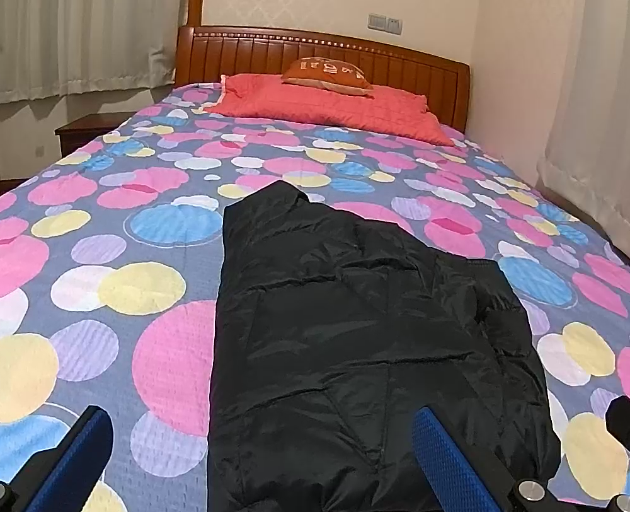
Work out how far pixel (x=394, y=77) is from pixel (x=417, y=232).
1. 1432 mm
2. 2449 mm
1. 1432 mm
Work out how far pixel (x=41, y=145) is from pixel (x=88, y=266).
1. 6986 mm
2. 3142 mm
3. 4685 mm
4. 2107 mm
4. 2107 mm
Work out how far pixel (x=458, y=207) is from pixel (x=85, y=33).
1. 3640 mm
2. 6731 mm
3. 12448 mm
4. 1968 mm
4. 1968 mm
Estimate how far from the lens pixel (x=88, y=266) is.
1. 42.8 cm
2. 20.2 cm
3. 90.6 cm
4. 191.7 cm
1. 42.8 cm
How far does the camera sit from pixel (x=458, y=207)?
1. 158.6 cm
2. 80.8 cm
2. 80.8 cm
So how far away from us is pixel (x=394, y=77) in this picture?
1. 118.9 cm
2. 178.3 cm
2. 178.3 cm
